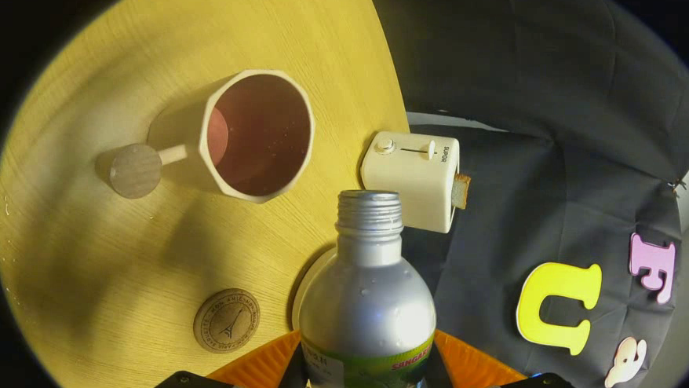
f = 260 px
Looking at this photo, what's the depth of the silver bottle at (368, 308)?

84 mm

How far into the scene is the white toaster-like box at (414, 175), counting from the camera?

396 mm

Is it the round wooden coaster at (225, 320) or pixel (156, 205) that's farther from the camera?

the round wooden coaster at (225, 320)

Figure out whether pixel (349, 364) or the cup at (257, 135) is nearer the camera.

pixel (349, 364)

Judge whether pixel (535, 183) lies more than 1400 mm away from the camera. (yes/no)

no

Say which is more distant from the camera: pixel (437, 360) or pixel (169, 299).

pixel (169, 299)

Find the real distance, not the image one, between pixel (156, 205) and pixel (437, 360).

231 mm

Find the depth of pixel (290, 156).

166 mm

